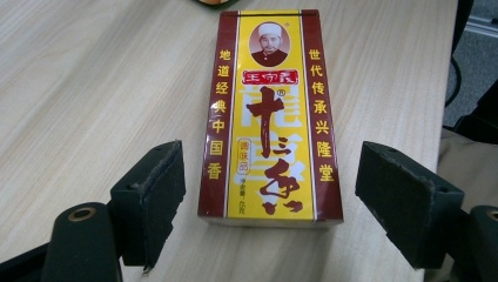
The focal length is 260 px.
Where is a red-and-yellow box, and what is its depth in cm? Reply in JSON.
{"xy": [270, 180], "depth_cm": 10.7}
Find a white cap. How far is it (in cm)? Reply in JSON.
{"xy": [267, 27], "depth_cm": 14.3}
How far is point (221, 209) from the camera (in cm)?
10.3
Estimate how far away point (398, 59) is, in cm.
16.2
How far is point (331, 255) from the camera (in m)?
0.117
